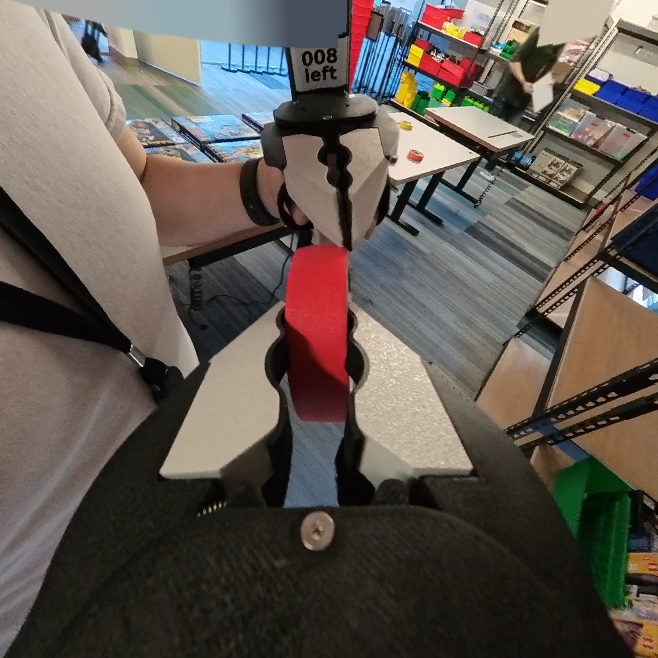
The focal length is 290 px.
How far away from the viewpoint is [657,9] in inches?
141.64

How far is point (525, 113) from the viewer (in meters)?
4.584

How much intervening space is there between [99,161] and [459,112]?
3.714 meters

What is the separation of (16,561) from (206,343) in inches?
55.60

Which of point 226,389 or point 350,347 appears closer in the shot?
point 226,389

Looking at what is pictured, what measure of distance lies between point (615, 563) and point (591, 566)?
0.159 ft

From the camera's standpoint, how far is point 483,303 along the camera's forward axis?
7.851 feet

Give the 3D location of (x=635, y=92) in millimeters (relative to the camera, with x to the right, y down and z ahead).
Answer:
(4027, -3112, 3911)

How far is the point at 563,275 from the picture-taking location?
2.816 meters

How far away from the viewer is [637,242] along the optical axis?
1.678 m

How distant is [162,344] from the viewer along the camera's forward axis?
0.244m

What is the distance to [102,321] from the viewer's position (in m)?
0.177

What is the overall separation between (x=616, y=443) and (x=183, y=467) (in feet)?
4.320

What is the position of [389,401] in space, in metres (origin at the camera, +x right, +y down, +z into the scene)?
(0.016, 0.020, 0.080)

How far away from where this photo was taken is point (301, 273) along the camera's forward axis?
0.409ft

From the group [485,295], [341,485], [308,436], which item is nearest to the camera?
[341,485]

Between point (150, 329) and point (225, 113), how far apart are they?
4217 millimetres

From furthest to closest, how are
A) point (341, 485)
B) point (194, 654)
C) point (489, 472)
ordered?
point (341, 485), point (489, 472), point (194, 654)

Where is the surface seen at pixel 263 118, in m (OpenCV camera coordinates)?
(-0.354, -1.124, 1.544)

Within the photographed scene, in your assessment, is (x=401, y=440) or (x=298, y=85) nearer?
(x=401, y=440)

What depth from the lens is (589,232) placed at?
12.080ft

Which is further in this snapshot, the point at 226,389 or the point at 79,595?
the point at 226,389

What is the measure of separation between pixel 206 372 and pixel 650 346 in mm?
1924
